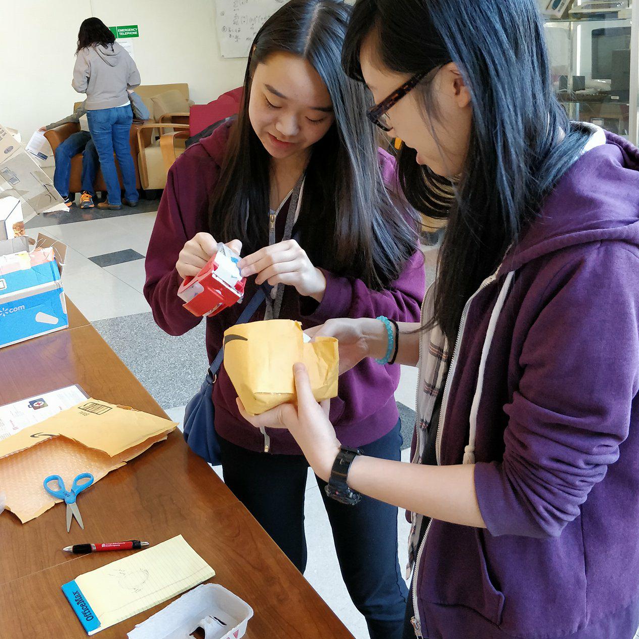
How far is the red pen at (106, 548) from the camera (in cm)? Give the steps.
Edges: (63, 550), (150, 544)
Physical size parallel to the image plane ≈ 12.2 cm
Size in the image = √((150 − 63)² + (550 − 544)²) = 87 px
Focal length ≈ 770 px
Distance from the camera = focal length × physical size / size in the image = 770 × 12.2 / 87 = 108.0 cm
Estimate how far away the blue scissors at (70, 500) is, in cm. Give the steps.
Edges: (82, 473), (82, 528)
Physical size parallel to the image plane ≈ 8.9 cm
Size in the image = 528 − 473 = 55 px
Distance from the camera = focal length × physical size / size in the image = 770 × 8.9 / 55 = 124.6 cm
